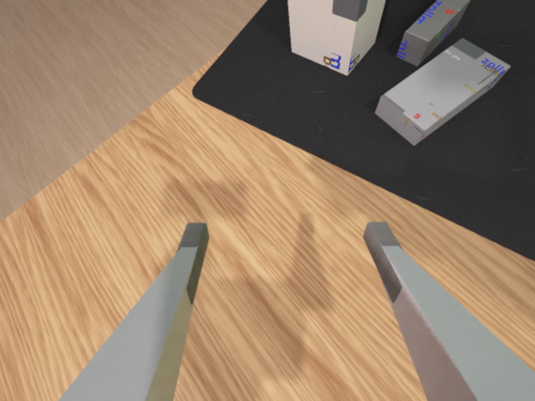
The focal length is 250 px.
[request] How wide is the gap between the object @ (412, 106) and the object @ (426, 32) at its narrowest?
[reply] Approximately 1.3 cm.
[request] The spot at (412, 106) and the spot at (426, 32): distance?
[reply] Approximately 7.6 cm.
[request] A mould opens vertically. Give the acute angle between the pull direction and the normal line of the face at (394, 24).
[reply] Approximately 90 deg.
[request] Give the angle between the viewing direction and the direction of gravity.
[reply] Approximately 22 deg.
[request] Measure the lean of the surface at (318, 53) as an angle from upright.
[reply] Approximately 0 deg.
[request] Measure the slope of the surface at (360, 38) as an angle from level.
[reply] Approximately 90 deg.
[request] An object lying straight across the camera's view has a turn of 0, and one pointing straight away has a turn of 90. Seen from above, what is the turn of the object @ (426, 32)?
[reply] Approximately 45 deg.
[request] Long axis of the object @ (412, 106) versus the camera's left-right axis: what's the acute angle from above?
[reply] Approximately 35 deg.
